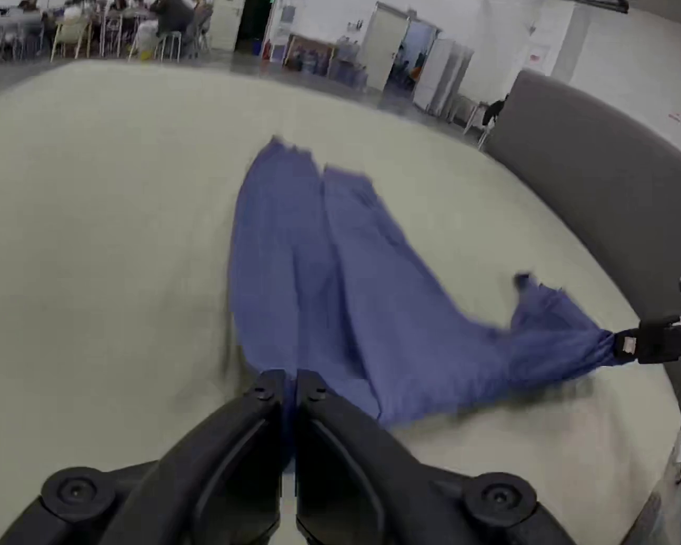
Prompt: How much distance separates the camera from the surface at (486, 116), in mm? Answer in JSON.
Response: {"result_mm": 4307}

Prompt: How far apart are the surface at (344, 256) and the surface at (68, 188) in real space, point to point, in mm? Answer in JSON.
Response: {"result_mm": 345}

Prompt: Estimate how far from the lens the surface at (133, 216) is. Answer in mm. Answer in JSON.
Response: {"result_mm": 262}

